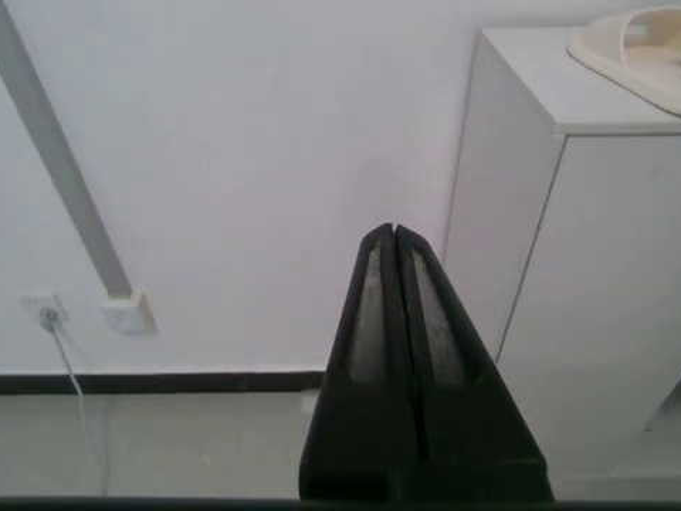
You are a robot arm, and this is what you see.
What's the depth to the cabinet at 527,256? The cabinet at 527,256 sits about 40.3 cm away.
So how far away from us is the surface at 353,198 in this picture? It's about 69.0 cm away.
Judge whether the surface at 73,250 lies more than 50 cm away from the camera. Yes.
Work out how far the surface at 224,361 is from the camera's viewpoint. I'd say 95.4 cm.
